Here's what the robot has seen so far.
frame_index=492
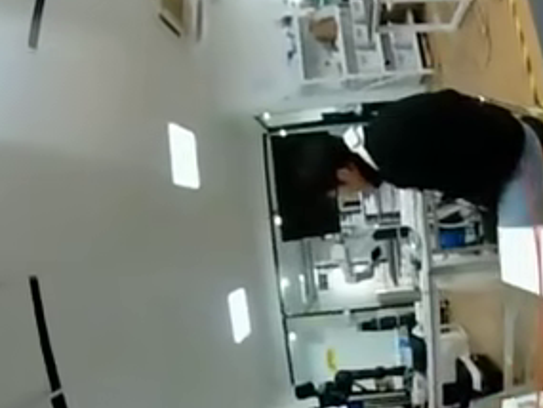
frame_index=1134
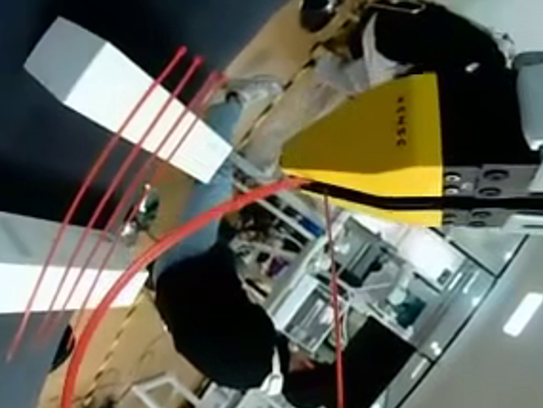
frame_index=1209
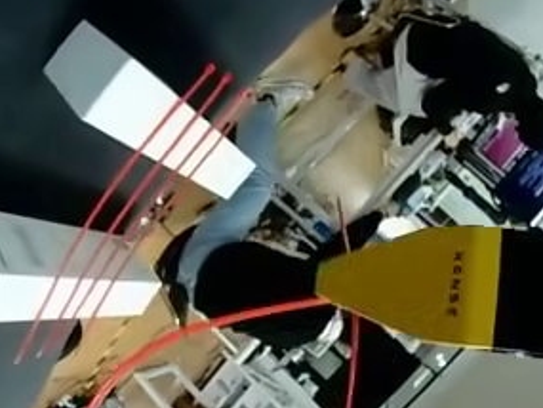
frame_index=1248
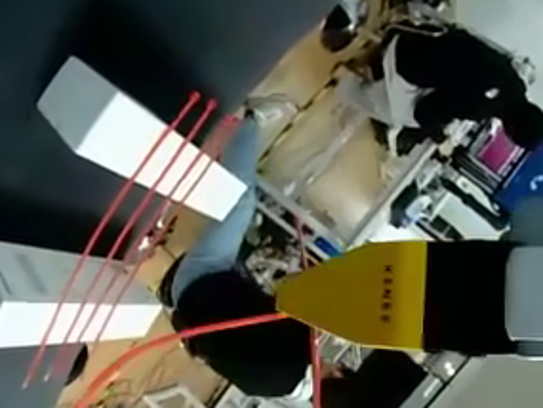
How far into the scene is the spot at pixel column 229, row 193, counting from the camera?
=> 53 cm
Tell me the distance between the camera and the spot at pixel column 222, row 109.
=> 59 cm
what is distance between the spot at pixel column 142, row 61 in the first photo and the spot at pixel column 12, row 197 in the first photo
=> 187 cm
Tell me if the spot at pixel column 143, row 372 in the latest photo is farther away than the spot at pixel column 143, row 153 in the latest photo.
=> yes
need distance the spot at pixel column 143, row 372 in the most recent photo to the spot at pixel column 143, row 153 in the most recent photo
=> 276 cm
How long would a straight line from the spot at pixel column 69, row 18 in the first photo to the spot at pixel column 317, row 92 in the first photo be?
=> 329 cm
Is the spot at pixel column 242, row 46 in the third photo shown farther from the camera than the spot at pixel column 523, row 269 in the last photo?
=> yes
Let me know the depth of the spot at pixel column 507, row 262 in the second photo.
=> 541 cm
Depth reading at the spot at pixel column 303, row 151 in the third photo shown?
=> 270 cm
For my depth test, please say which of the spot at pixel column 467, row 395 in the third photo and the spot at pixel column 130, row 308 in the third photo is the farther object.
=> the spot at pixel column 467, row 395 in the third photo
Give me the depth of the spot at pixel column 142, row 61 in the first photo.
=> 320 cm
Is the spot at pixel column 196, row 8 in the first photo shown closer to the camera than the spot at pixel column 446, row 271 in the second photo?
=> yes
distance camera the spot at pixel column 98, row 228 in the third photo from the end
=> 56 cm
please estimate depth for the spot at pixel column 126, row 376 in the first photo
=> 242 cm
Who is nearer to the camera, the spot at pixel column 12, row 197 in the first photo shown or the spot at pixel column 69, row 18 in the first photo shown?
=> the spot at pixel column 12, row 197 in the first photo shown
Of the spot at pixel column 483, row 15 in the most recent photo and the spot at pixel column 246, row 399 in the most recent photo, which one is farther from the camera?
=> the spot at pixel column 246, row 399 in the most recent photo
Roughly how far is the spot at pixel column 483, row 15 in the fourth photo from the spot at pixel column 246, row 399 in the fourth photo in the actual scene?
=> 467 cm
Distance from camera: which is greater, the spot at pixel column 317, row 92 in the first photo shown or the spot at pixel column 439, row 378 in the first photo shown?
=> the spot at pixel column 317, row 92 in the first photo shown
